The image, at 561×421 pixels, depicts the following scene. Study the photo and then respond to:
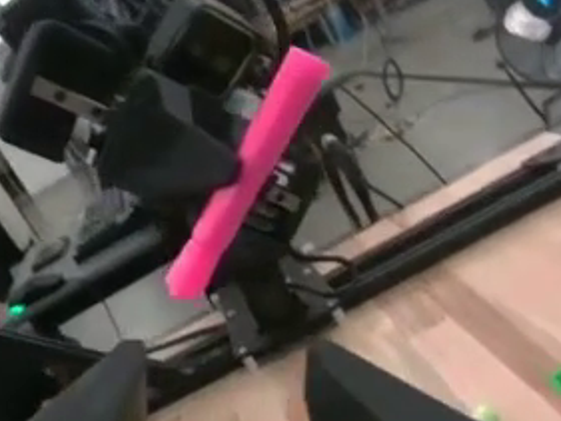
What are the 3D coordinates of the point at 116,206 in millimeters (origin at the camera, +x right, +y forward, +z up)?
(-341, 1315, 9)

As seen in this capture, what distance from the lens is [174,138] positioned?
1.001 ft

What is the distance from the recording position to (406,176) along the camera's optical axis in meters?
3.291

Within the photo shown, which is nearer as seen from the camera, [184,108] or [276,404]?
[184,108]

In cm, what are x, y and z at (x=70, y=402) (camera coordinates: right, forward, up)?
(-2.6, 7.7, -2.4)

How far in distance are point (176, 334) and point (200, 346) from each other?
96mm

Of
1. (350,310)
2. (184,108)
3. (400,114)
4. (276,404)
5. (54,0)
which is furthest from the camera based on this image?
(400,114)

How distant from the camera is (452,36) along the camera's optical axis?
4491 millimetres

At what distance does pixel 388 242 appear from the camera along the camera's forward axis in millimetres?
779

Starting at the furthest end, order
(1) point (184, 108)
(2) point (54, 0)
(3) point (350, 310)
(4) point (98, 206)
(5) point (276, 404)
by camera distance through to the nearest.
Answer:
1. (4) point (98, 206)
2. (3) point (350, 310)
3. (5) point (276, 404)
4. (2) point (54, 0)
5. (1) point (184, 108)

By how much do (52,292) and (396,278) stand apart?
654 millimetres

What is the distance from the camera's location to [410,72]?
4.483 metres

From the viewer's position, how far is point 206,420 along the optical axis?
25.39 inches

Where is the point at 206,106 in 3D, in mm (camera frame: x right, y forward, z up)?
(-42, 363, 57)

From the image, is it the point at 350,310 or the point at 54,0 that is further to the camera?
the point at 350,310

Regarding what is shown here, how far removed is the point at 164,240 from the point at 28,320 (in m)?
0.280

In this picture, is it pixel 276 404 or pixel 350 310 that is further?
pixel 350 310

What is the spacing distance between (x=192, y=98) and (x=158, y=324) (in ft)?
2.395

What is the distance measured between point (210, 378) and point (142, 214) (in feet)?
1.847

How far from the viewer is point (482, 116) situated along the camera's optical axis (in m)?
3.651

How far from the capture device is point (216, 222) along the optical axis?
27.8cm

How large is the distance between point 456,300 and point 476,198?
171 mm

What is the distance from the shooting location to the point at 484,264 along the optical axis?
2.245ft
